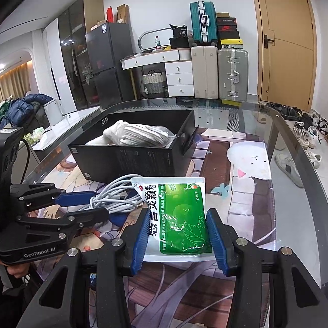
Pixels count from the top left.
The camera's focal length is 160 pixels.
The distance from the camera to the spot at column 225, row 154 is 25.7 centimetres.
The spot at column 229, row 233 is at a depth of 7.9 centimetres.
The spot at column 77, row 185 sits 25.0 centimetres from the camera.
